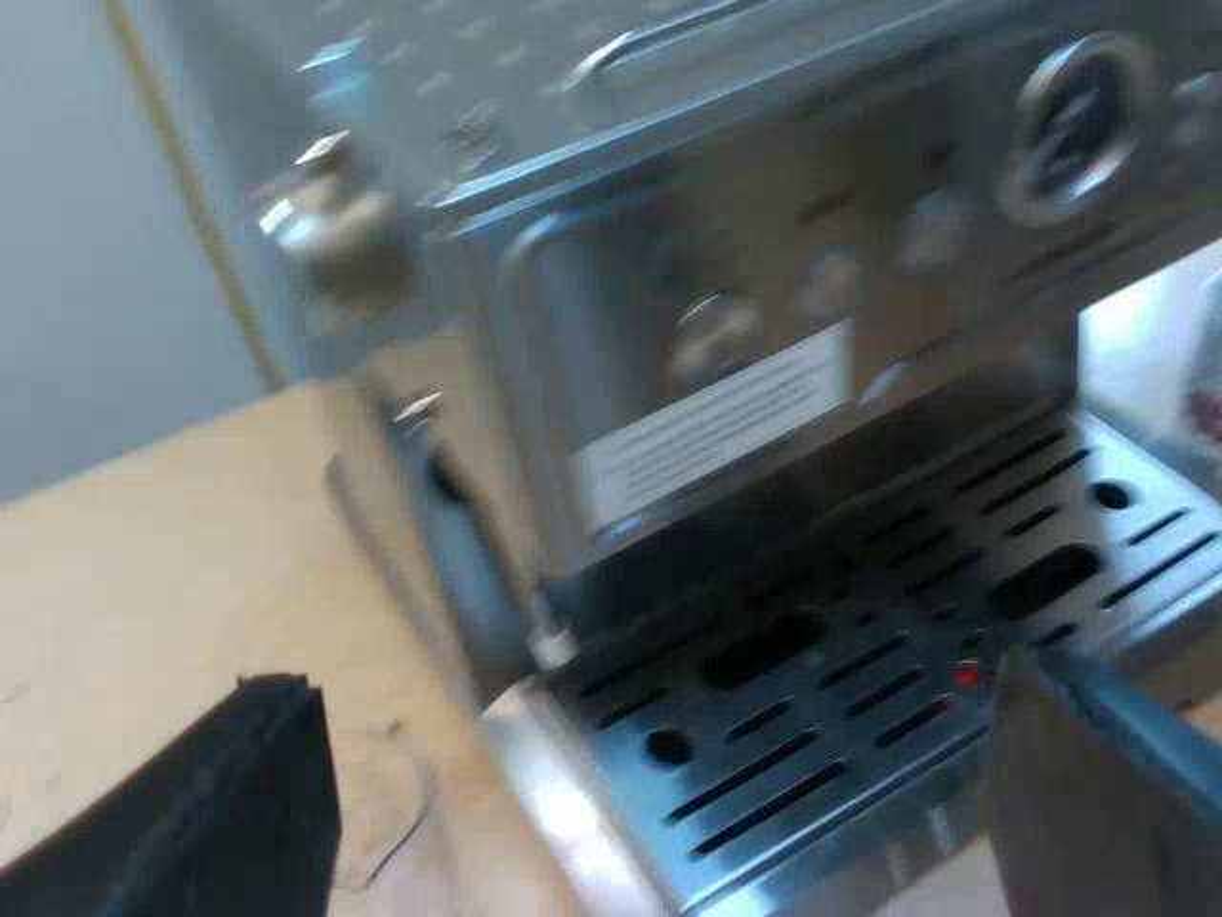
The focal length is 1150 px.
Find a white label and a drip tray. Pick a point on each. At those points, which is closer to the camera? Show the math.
White label: at (718, 430), depth ≈ 25.9 cm
Drip tray: at (842, 707), depth ≈ 42.8 cm
Depths: 25.9 < 42.8
Closer to the camera: white label
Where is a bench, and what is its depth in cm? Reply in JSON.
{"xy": [153, 556], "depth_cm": 60.4}
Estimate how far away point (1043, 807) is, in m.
0.106
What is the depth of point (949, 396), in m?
0.492
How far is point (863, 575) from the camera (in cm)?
47.2
